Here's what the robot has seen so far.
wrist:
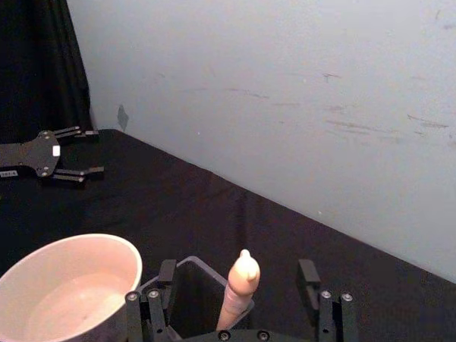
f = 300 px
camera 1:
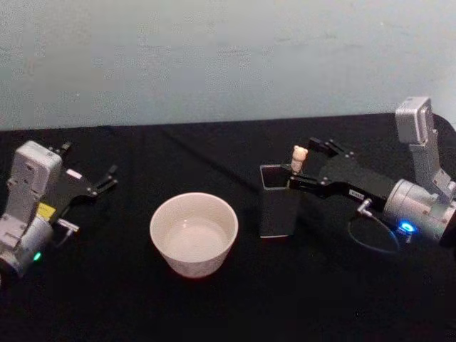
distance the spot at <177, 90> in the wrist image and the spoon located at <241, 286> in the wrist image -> 20.8 inches
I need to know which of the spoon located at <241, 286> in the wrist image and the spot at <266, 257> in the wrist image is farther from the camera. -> the spot at <266, 257> in the wrist image
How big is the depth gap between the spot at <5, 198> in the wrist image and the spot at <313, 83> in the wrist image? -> 4.9 inches
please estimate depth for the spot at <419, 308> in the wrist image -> 12.7 inches
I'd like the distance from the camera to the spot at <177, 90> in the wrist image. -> 24.5 inches
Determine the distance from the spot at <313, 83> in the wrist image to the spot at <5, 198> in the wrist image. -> 22.0 inches
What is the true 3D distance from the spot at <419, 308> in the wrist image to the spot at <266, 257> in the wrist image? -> 6.9 inches
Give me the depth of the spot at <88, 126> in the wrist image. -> 39.3 inches
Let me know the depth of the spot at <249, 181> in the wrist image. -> 21.9 inches
